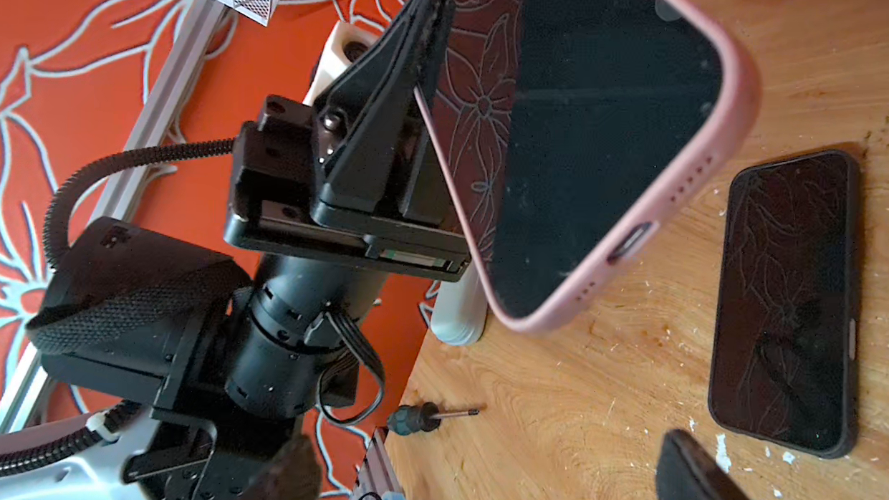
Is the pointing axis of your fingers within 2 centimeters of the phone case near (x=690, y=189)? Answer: no
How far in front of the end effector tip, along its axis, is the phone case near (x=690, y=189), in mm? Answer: roughly 17 millimeters
